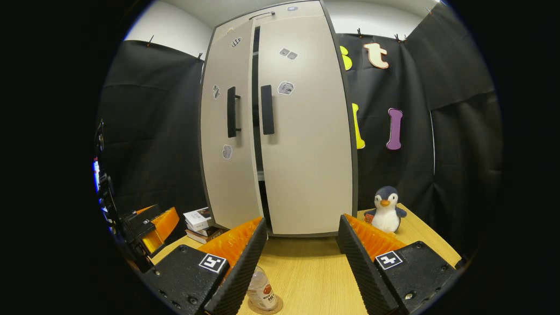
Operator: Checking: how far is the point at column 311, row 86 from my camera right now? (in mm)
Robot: About 399 mm
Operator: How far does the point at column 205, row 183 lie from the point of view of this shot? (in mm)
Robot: About 513 mm
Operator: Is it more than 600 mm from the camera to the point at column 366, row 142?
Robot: Yes
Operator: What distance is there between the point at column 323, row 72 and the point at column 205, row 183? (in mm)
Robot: About 543 mm
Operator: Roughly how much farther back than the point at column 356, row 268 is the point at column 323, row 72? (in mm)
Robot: About 315 mm
